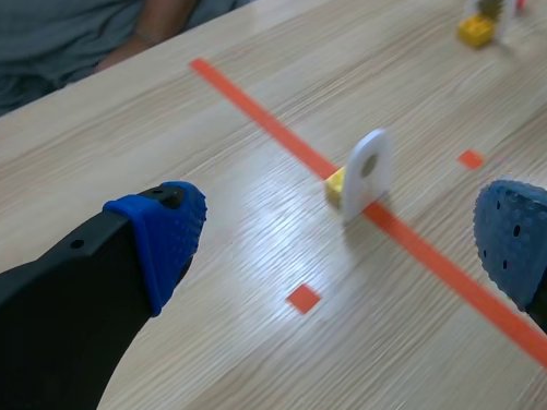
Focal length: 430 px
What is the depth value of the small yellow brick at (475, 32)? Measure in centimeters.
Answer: 52.7 cm.
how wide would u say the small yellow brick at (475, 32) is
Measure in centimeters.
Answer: 4.3 cm.
